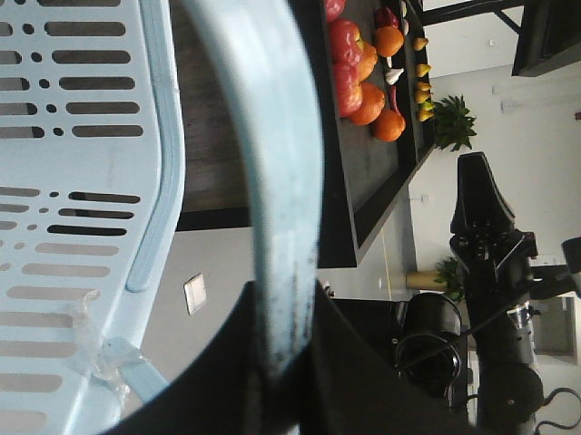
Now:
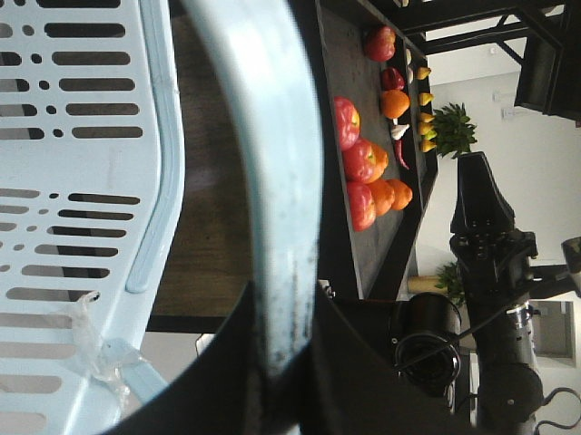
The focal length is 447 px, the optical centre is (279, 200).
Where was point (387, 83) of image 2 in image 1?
[381, 21]
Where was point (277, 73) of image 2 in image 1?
moved
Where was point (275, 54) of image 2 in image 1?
moved
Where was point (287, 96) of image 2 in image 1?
moved
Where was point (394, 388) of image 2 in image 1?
on the gripper
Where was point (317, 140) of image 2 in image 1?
moved
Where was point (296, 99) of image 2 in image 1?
moved
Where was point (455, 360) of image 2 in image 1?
moved
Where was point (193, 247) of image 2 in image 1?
hidden
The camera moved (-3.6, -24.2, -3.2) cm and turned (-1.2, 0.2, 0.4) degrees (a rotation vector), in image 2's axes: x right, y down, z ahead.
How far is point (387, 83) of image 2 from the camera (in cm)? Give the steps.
Same point in image 1: (381, 21)
Lens distortion: small
Corrected for the turn = (381, 21) rotated by (1.2, -0.2, -0.4) degrees = (379, 9)
Disparity in y = 9 - 83 = -74 px
Pixels from centre = 9 - 200 = -191 px
Depth = (focal length * move down - pixels from centre * move ahead) / disparity = (447 * (-24.2) - (-191) * (-3.2)) / (-74) = (-10817.4 - 611.2) / (-74) = -11428.6 / (-74) = 154.4 cm
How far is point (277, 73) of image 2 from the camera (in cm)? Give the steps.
Same point in image 1: it moved, so can't triangulate
Depth by eye ≈ 7.0 cm
